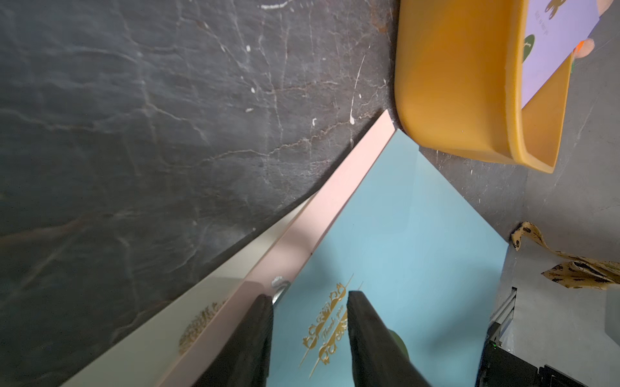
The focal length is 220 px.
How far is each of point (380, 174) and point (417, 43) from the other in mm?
71

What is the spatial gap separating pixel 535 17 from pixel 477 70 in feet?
0.375

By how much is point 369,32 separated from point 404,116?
2.02 inches

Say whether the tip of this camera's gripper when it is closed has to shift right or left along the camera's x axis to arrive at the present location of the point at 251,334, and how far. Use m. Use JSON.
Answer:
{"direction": "left", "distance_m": 0.020}

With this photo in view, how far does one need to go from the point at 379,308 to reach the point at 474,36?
140 mm

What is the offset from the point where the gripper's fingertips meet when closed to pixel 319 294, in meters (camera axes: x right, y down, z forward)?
(0.005, -0.001, 0.010)

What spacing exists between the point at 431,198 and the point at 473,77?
9.1 cm

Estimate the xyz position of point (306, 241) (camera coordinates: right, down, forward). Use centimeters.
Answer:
(-0.1, 2.6, 10.7)

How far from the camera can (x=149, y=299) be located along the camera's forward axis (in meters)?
0.072

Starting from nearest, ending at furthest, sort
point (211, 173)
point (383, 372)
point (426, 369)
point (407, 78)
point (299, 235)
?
point (383, 372) < point (211, 173) < point (299, 235) < point (407, 78) < point (426, 369)

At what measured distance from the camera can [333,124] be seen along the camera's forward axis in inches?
4.56

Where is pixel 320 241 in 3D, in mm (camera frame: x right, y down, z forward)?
(6, 26, 110)

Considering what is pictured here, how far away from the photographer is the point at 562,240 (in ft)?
1.683

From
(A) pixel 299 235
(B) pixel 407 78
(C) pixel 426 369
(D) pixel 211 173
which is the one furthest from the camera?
(C) pixel 426 369

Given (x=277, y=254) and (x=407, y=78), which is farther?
(x=407, y=78)

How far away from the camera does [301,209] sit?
4.24 inches

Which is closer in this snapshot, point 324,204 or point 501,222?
point 324,204

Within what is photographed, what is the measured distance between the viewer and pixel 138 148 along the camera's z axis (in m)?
0.067

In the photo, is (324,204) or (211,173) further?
(324,204)

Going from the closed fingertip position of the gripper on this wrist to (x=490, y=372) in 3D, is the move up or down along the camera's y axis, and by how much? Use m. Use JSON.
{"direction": "down", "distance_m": 0.215}

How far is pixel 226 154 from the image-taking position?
83 mm

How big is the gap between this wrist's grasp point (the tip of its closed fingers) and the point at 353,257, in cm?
3.7

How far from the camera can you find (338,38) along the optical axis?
113 millimetres

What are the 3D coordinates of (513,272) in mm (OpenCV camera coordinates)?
(495, 197, 523)

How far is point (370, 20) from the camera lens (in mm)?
126

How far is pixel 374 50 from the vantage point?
13.1 centimetres
